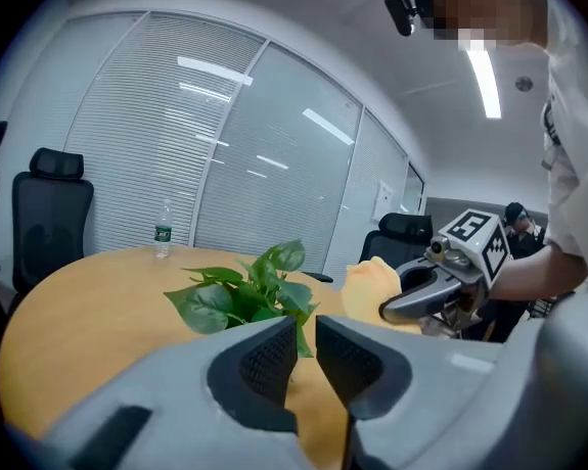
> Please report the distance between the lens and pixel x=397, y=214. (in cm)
~87.7 centimetres
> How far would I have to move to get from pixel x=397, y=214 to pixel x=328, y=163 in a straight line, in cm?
~70.9 centimetres
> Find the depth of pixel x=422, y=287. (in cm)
~14.1 centimetres
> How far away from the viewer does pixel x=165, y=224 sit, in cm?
~52.9 centimetres
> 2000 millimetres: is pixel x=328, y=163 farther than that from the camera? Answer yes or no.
no
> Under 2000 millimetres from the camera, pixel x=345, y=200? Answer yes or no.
yes
